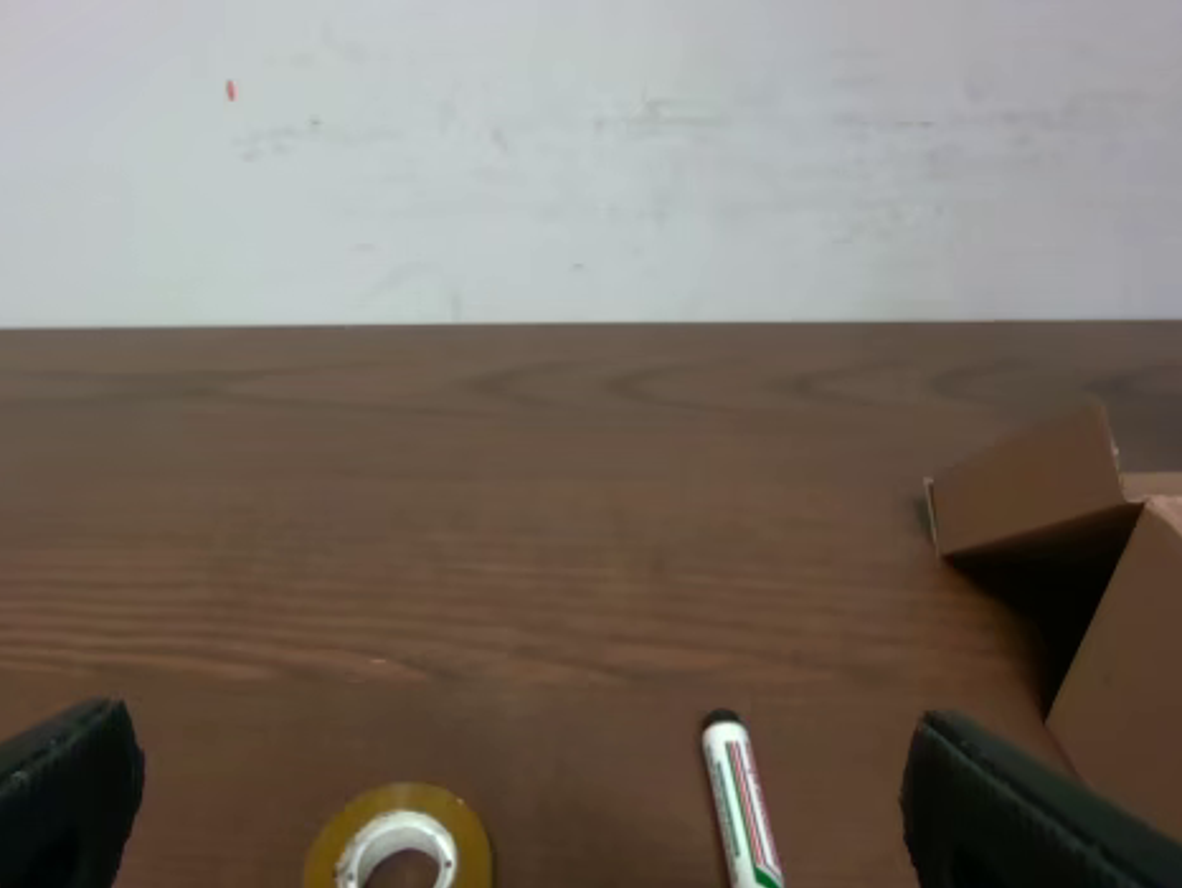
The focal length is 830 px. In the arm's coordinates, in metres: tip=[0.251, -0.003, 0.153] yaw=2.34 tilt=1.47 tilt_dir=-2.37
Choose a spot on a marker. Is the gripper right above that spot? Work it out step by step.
Marker: pixel (729, 759)
Going straight down, the gripper lands: below the image
Offset right in the image ~ 0.068 m
Offset up in the image ~ 0.114 m
Image right, in the arm's axes = (cos(yaw), sin(yaw)) = (cos(2.34), sin(2.34)) = (-0.696, 0.718)
Image up, in the arm's axes = (-sin(yaw), cos(yaw)) = (-0.718, -0.696)
Move = offset right * image right + offset up * image up = 0.068 * (-0.696, 0.718) + 0.114 * (-0.718, -0.696) = (-0.129, -0.031) m
New position = tip + move = (0.251, -0.003) + (-0.129, -0.031) = (0.122, -0.034) m
Length of the move = sqrt((-0.129)**2 + (-0.031)**2) = 0.133 m
Lined up (within 0.02 m)? 0.133 >= 0.02, so no
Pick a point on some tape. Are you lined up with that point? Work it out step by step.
Tape: pixel (402, 815)
Going straight down, the gripper lands: below the image
Offset right in the image ~ -0.037 m
Offset up in the image ~ 0.093 m
Image right, in the arm's axes = (cos(yaw), sin(yaw)) = (cos(2.34), sin(2.34)) = (-0.696, 0.718)
Image up, in the arm's axes = (-sin(yaw), cos(yaw)) = (-0.718, -0.696)
Move = offset right * image right + offset up * image up = -0.037 * (-0.696, 0.718) + 0.093 * (-0.718, -0.696) = (-0.041, -0.091) m
New position = tip + move = (0.251, -0.003) + (-0.041, -0.091) = (0.210, -0.094) m
Length of the move = sqrt((-0.041)**2 + (-0.091)**2) = 0.100 m
Lined up (within 0.02 m)? 0.100 >= 0.02, so no
